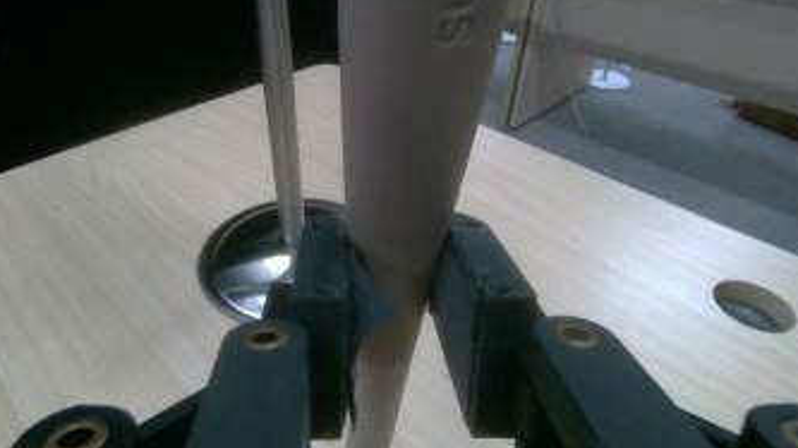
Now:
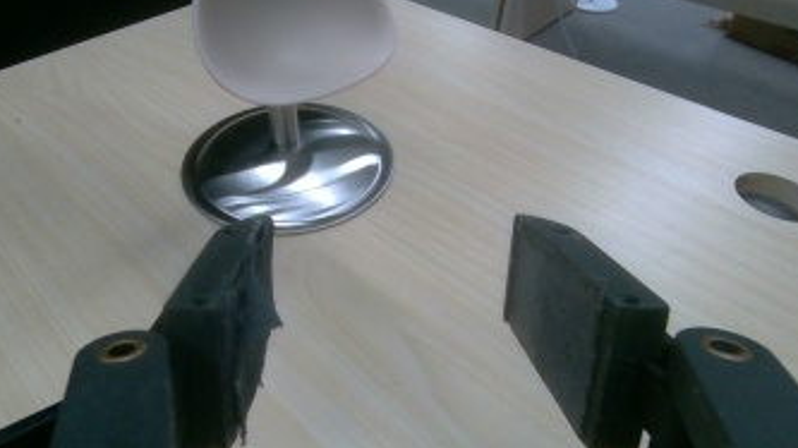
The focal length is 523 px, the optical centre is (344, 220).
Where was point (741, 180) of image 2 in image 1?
[720, 288]
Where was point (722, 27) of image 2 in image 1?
[733, 107]
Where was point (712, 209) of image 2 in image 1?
[689, 317]
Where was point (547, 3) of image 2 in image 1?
[559, 83]
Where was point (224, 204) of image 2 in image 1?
[233, 296]
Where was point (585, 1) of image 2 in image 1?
[598, 79]
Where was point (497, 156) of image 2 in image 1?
hidden
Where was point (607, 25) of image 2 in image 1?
[619, 102]
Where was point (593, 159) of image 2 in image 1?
[578, 262]
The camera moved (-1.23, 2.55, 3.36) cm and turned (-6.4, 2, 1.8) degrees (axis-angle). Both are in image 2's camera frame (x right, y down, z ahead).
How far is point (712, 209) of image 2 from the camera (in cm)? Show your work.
In image 1: (689, 317)
Lens distortion: small
Without the rotation = (689, 317) rotated by (6.4, -2, -1.8) degrees = (661, 246)
Parallax in x = 661 - 712 = -51 px
Pixels from centre = 661 - 344 = 317 px
Depth = (focal length × move right - pixels from centre × move ahead) / parallax = (523 × (-1.23) - 317 × 3.36) / (-51) = (-643.29 - 1065.12) / (-51) = -1708.41 / (-51) = 33.5 cm
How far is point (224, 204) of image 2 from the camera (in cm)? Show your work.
In image 1: (233, 296)
Lens distortion: small
Without the rotation = (233, 296) rotated by (6.4, -2, -1.8) degrees = (217, 241)
Parallax in y = 241 - 204 = 37 px
Pixels from centre = 241 - 220 = 21 px
Depth = (focal length × move down - pixels from centre × move ahead) / parallax = (523 × 2.55 - 21 × 3.36) / 37 = (1333.65 - 70.56) / 37 = 1263.09 / 37 = 34.1 cm
